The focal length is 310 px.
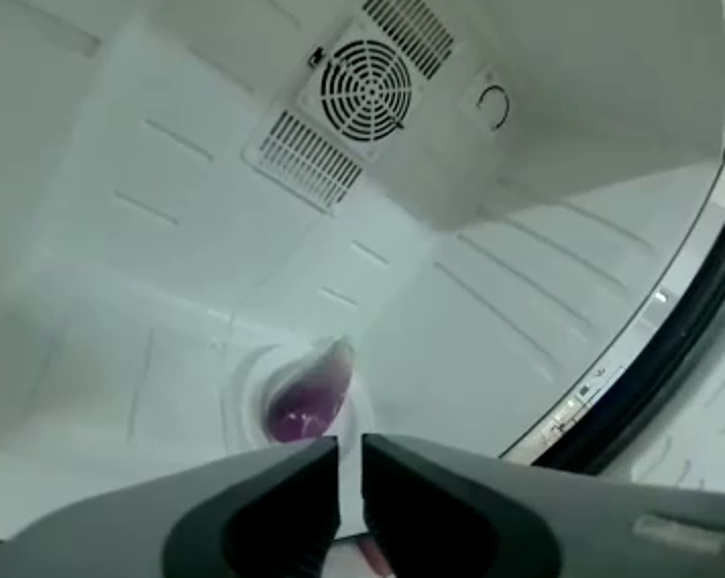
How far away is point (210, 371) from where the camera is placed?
23.3 cm

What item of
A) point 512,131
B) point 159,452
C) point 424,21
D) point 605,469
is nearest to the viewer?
point 159,452

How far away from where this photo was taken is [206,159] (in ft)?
0.714

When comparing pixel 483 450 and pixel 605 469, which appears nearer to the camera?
pixel 605 469

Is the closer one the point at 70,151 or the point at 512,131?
the point at 70,151

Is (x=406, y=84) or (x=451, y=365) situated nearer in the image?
(x=406, y=84)

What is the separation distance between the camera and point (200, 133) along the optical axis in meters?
0.205

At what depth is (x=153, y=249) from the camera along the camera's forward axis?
0.756ft

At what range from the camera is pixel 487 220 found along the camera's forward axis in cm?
32.4

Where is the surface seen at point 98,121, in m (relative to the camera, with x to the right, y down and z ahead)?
(-0.190, -0.125, 0.163)

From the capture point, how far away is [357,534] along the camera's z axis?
20.4 centimetres

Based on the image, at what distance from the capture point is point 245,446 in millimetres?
199

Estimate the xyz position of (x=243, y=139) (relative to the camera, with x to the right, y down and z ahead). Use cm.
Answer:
(-9.4, -12.1, 22.2)

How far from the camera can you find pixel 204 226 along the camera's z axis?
0.800 ft

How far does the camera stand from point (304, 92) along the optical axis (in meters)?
0.223

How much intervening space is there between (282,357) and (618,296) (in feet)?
1.033

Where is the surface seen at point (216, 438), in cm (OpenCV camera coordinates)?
(-10.1, 10.5, 18.8)

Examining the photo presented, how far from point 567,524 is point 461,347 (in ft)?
0.829

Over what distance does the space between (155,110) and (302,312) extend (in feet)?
0.786

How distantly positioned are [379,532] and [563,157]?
355 millimetres

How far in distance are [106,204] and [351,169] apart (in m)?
0.214

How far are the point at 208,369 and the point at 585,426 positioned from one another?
1.014 ft

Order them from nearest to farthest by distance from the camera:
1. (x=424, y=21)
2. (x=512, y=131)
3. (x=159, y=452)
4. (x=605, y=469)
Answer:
(x=159, y=452)
(x=605, y=469)
(x=424, y=21)
(x=512, y=131)
